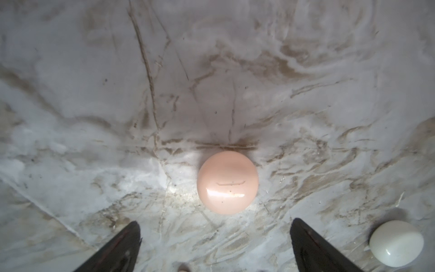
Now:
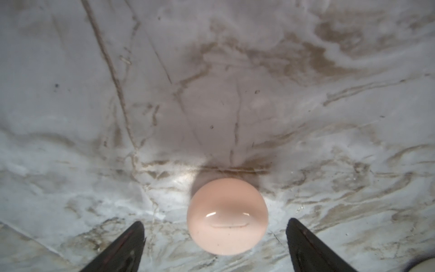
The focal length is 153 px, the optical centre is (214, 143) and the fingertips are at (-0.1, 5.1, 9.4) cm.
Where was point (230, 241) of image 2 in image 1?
[231, 199]
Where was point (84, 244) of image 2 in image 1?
[101, 221]
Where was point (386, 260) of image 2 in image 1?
[353, 227]
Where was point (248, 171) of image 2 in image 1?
[242, 147]
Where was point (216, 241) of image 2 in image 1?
[220, 199]
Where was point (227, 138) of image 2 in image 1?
[226, 121]
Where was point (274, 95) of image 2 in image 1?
[258, 90]
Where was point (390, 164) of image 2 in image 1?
[340, 141]
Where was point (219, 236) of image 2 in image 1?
[223, 194]
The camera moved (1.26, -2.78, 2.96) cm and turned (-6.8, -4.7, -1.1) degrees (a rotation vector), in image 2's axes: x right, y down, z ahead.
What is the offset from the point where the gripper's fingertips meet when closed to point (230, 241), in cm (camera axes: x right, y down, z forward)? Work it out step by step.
Match in image 1: (231, 199)
Lens distortion: small
Without the rotation = (231, 199) rotated by (6.8, 4.7, 1.1) degrees = (242, 180)
Shift in y = 180 − 241 = -61 px
Pixels from centre = 180 − 143 = 37 px
Depth = (focal length × move down − pixels from centre × move ahead) / shift = (153 × (-2.78) − 37 × 2.96) / (-61) = (-425.34 − 109.52) / (-61) = -534.86 / (-61) = 8.8 cm
Right of the camera ≈ 0.9 cm
Down from the camera ≈ 5.3 cm
From the fingertips = (right, down, depth) − fingertips = (0.9, 5.3, 8.8) − (-0.1, 5.1, 9.4) = (1.0, 0.2, -0.6) cm
Is that point where the fingertips would close? yes
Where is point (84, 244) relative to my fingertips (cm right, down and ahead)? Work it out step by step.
Match in image 1: (101, 221)
Lens distortion: small
Without the rotation = (101, 221) rotated by (6.8, 4.7, 1.1) degrees = (123, 194)
Shift in y = 194 − 244 = -50 px
Pixels from centre = 194 − 143 = 51 px
Depth = (focal length × move down − pixels from centre × move ahead) / shift = (153 × (-2.78) − 51 × 2.96) / (-50) = (-425.34 − 150.96) / (-50) = -576.3 / (-50) = 11.5 cm
Right of the camera ≈ -9.9 cm
Down from the camera ≈ 7.1 cm
From the fingertips = (right, down, depth) − fingertips = (-9.9, 7.1, 11.5) − (-0.1, 5.1, 9.4) = (-9.8, 2.0, 2.1) cm
Is that point where the fingertips would close? no
